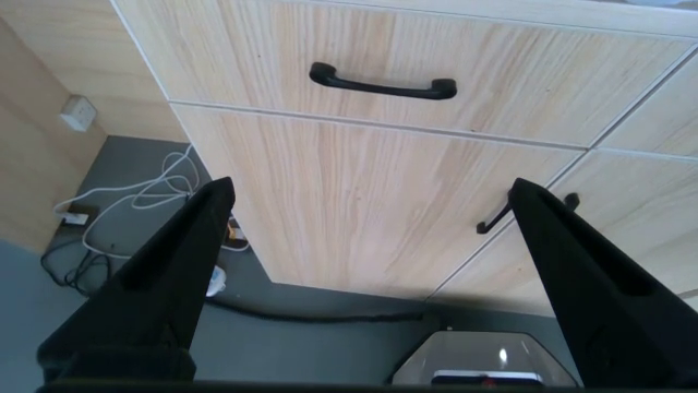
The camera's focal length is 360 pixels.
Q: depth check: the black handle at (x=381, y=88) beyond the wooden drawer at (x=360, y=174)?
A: no
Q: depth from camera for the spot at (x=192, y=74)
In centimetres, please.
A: 34 centimetres
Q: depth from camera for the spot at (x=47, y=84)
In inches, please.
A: 39 inches
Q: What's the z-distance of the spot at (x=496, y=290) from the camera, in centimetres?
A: 86 centimetres
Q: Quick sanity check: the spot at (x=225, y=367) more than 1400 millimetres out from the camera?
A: no
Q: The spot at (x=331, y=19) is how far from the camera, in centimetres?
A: 28 centimetres
